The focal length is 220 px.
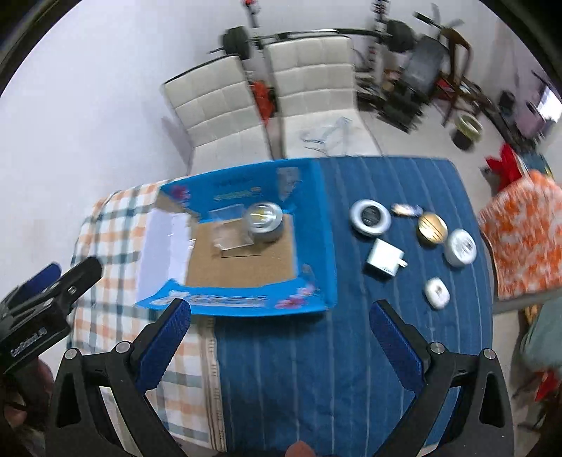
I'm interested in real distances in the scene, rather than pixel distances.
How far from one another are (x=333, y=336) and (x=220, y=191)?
34.9 cm

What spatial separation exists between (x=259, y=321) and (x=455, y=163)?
1776 mm

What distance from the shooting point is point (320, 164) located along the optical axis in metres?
0.478

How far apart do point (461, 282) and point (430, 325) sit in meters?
0.117

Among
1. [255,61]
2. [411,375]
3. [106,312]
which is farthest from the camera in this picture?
[255,61]

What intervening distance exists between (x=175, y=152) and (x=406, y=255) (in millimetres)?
1277

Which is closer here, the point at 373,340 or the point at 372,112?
the point at 373,340

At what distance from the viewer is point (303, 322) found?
0.367 m

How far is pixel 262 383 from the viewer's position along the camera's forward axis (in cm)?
33.8

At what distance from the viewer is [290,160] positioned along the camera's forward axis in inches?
14.07

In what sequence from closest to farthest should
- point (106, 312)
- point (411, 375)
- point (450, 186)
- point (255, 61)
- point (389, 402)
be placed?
point (411, 375), point (389, 402), point (450, 186), point (106, 312), point (255, 61)

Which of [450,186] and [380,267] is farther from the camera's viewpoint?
[450,186]

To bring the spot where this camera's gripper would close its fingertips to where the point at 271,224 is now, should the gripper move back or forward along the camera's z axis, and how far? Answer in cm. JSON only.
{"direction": "forward", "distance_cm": 25.4}

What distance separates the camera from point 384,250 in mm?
359

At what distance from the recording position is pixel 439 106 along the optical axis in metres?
1.419

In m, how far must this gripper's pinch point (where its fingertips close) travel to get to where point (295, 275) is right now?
0.266

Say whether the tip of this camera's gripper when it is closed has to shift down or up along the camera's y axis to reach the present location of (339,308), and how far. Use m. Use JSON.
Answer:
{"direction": "down", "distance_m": 0.088}

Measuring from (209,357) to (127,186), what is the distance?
0.810 metres

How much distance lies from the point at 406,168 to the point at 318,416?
56.5 cm

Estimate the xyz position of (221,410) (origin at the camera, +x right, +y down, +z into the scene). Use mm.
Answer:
(-116, 346, 326)

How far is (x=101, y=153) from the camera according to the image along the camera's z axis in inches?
23.24

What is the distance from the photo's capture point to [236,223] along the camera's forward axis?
1.514 feet

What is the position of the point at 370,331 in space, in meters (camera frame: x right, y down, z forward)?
(0.164, 0.166, 0.338)

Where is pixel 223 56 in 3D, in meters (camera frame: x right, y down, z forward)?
(-0.248, -0.811, 0.686)

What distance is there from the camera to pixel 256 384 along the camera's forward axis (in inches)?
13.33

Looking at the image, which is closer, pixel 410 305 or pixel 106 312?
pixel 410 305

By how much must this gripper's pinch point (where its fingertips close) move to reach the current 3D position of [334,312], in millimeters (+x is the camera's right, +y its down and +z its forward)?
(99, 95, 234)
